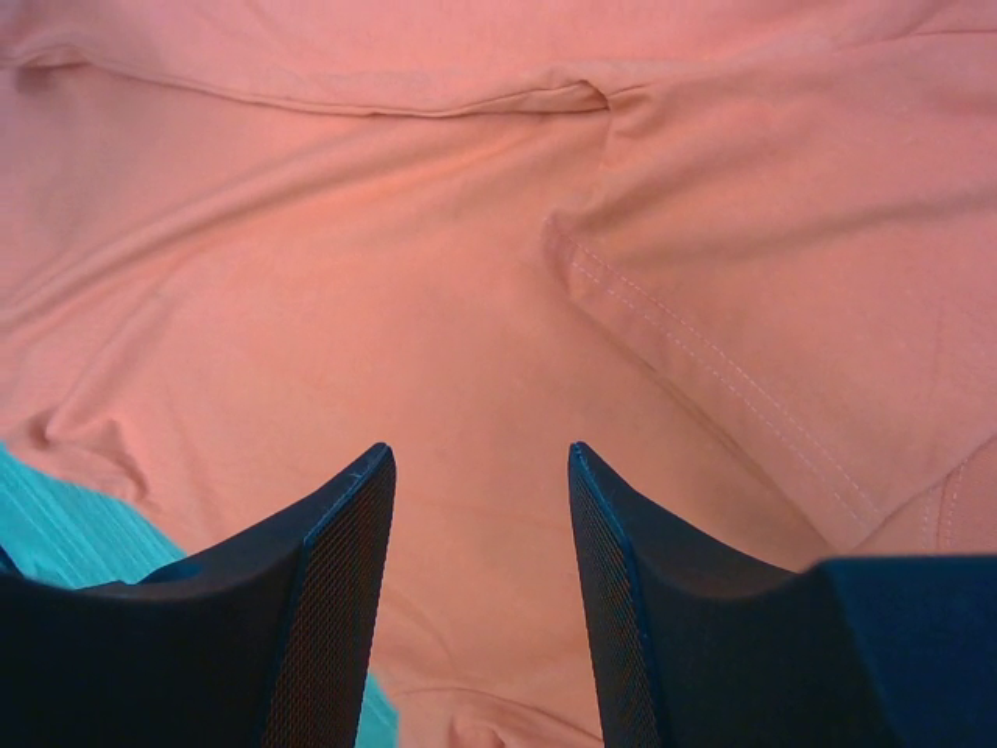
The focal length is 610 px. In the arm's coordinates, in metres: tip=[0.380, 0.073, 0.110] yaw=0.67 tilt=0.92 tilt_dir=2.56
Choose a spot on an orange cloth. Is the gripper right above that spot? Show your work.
Orange cloth: at (690, 245)
Going straight down, the gripper lands at: (579, 423)
Gap right in the picture ≈ 0.042 m
Gap up in the picture ≈ 0.064 m
Picture right, in the arm's axes = (cos(yaw), sin(yaw)) = (cos(0.67), sin(0.67)) = (0.784, 0.621)
Picture up, in the arm's axes = (-sin(yaw), cos(yaw)) = (-0.621, 0.784)
Move = gap right × picture right + gap up × picture up = 0.042 × (0.784, 0.621) + 0.064 × (-0.621, 0.784) = (-0.007, 0.076) m
Goal = tip + move = (0.380, 0.073) + (-0.007, 0.076) = (0.373, 0.149) m
Distance to move = √((-0.007)² + 0.076²) = 0.076 m
Lined up (within 0.02 m)? 0.076 ≥ 0.02, so no
